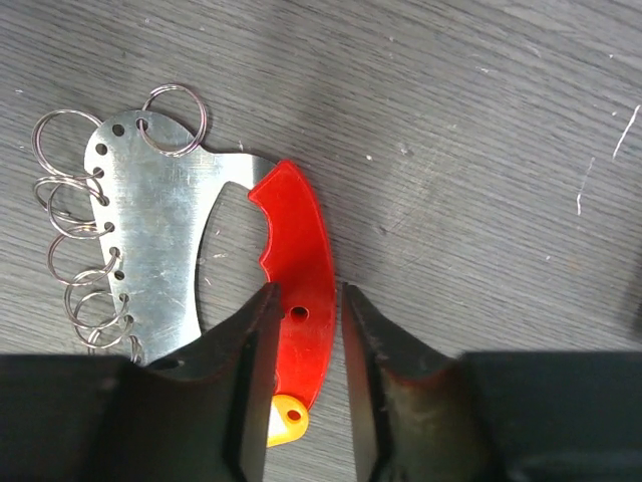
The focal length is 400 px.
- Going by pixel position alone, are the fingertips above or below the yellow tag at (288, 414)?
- Above.
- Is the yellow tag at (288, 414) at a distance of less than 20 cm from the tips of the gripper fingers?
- Yes.
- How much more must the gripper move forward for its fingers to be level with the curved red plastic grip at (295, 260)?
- 7 mm.
